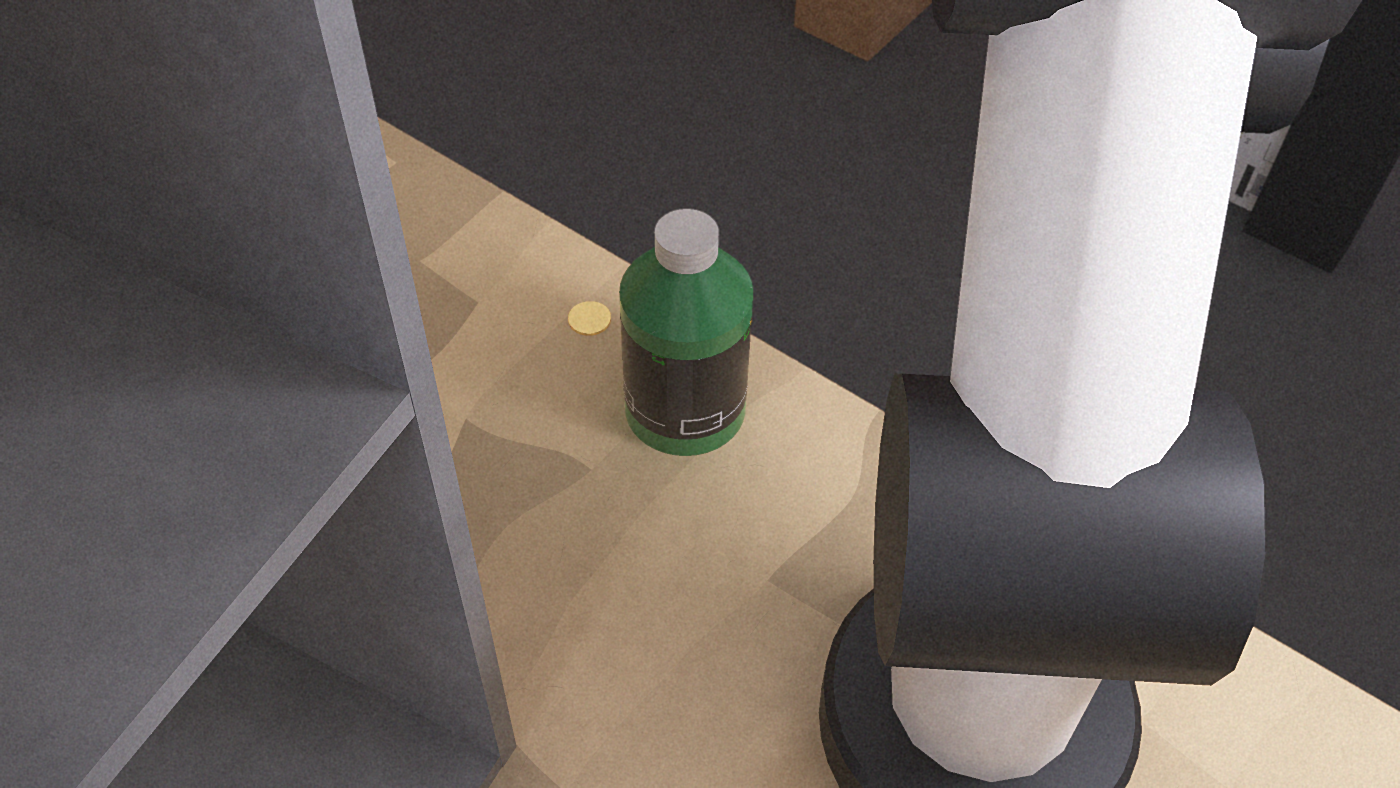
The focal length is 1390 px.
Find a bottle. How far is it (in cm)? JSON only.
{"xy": [685, 338], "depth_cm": 66.1}
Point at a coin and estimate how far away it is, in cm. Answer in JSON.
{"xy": [589, 318], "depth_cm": 79.1}
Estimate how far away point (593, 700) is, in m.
0.649
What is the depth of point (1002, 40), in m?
0.438
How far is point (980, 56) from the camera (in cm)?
200.0
